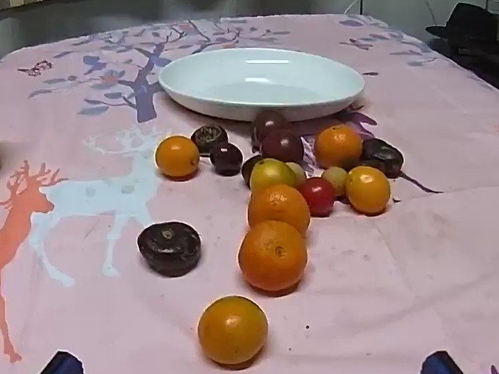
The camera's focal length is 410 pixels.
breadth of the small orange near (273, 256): 4.2 centimeters.
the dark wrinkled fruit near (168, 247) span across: 4.1 centimeters.
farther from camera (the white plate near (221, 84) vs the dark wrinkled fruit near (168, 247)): The white plate.
